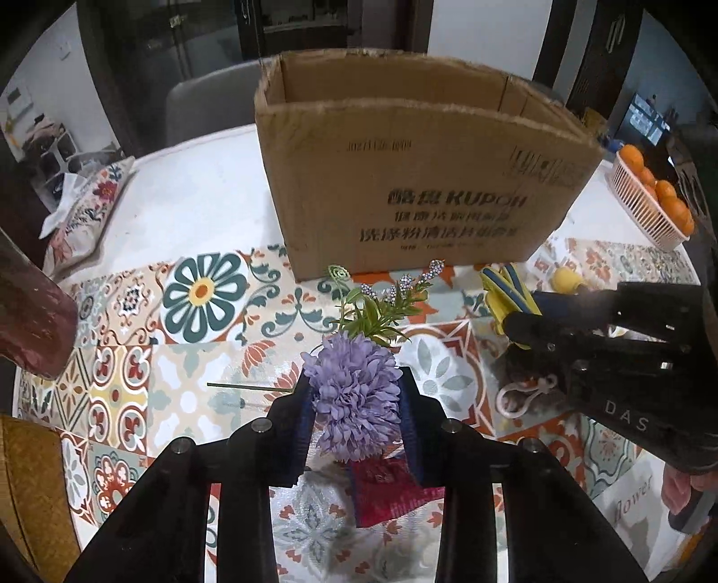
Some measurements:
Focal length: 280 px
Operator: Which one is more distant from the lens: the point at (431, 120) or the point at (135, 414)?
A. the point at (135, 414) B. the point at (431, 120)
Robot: A. the point at (135, 414)
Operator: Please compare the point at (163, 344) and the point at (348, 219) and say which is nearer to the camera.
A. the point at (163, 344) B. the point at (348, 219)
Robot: B. the point at (348, 219)
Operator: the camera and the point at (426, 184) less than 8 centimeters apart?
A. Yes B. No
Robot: B. No
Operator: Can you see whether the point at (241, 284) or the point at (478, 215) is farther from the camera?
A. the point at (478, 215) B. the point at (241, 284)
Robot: B. the point at (241, 284)
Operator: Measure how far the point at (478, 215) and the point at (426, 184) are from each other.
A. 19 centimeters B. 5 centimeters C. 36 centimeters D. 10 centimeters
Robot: B. 5 centimeters
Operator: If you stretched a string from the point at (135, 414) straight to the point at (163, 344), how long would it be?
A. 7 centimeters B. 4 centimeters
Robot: A. 7 centimeters
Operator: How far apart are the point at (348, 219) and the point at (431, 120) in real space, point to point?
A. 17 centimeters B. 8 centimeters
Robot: B. 8 centimeters
